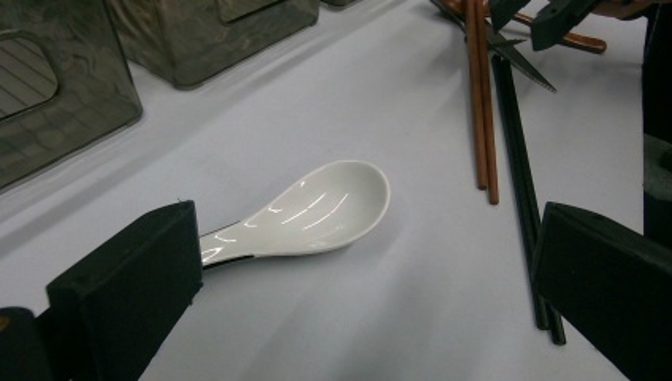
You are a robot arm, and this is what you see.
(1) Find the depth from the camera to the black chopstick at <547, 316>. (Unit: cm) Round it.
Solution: 15 cm.
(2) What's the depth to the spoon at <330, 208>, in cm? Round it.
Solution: 16 cm.
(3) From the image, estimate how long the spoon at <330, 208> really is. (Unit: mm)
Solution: 71 mm.
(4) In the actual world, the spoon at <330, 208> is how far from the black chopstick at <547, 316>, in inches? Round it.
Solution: 4 in.
